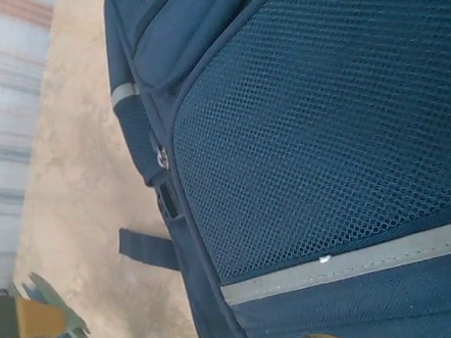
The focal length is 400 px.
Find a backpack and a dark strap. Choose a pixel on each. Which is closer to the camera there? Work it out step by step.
Backpack: at (310, 110), depth ≈ 14.3 cm
Dark strap: at (151, 250), depth ≈ 32.9 cm
Comparison: 14.3 < 32.9
Closer: backpack
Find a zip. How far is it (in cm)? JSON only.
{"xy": [140, 29], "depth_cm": 22.9}
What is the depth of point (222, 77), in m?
0.173
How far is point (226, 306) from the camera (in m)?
0.191
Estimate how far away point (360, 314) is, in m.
0.133
